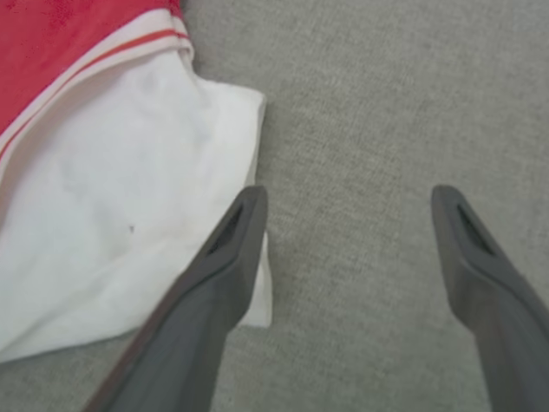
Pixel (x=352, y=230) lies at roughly 6.4 inches from the camera.
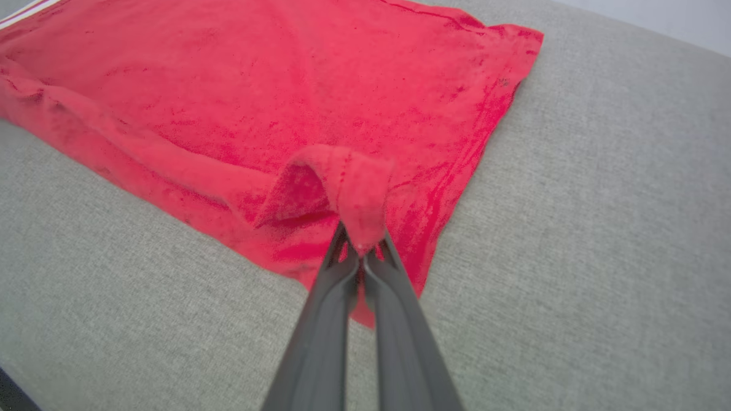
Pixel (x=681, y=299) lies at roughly 6.2 inches from the camera.
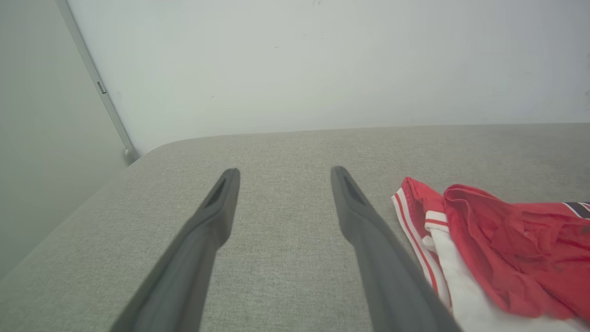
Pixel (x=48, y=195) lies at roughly 21.5 inches from the camera.
